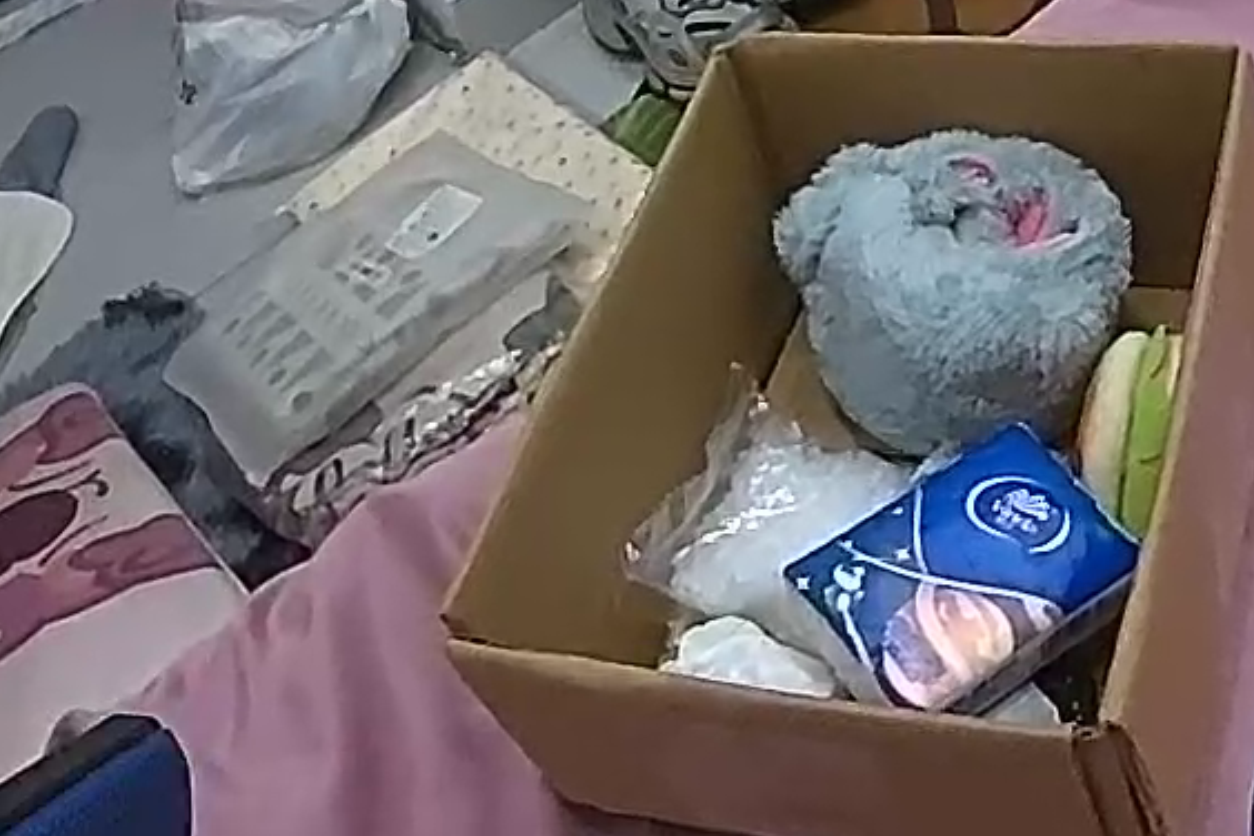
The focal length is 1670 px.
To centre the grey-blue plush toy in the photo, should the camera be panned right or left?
right

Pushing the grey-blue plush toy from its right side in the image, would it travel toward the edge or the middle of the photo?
the middle

